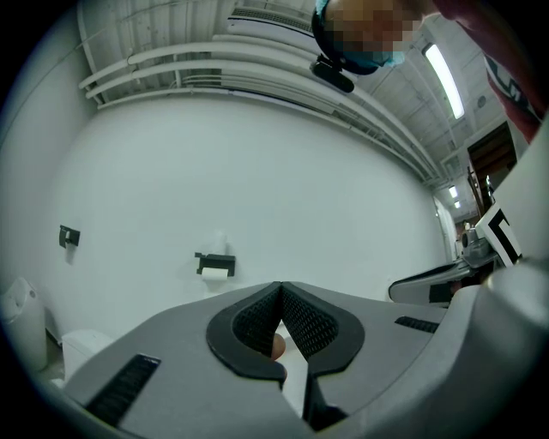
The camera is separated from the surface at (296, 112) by 117.3 cm.
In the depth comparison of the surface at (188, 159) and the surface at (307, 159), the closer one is the surface at (188, 159).
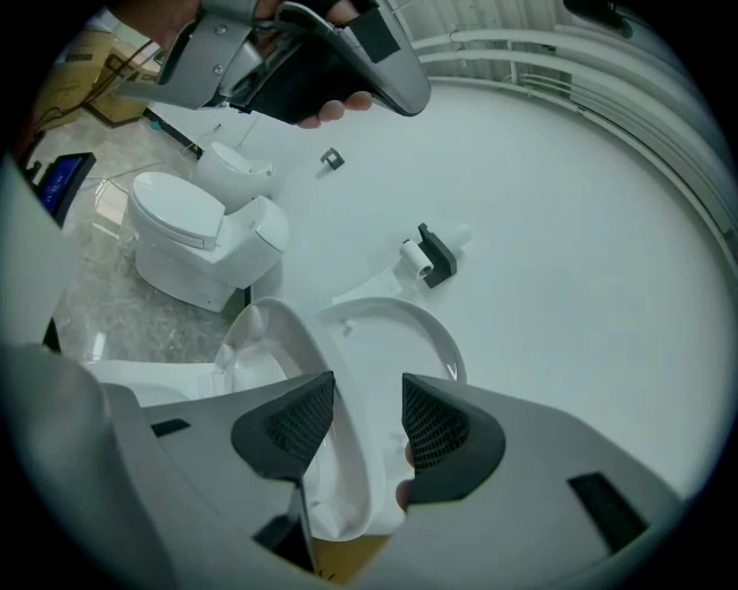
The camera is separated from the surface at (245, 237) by 59.7 cm.
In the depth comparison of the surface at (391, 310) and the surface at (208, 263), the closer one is the surface at (391, 310).
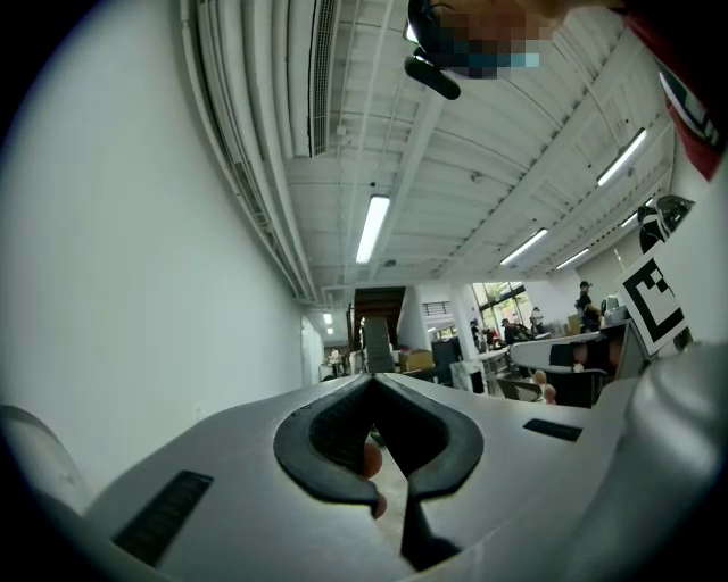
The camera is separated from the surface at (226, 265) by 121.2 cm.
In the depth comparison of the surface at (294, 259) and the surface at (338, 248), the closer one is the surface at (294, 259).
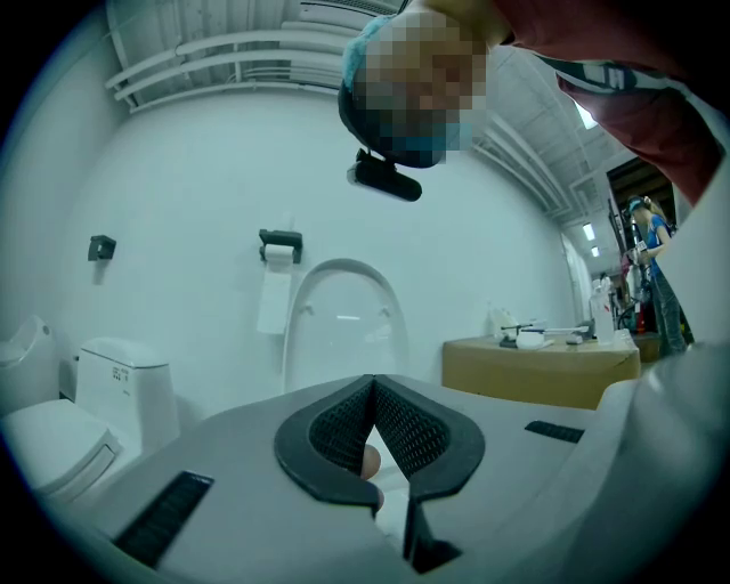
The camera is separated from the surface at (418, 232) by 93.7 cm.
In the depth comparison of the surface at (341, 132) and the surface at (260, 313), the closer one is the surface at (260, 313).
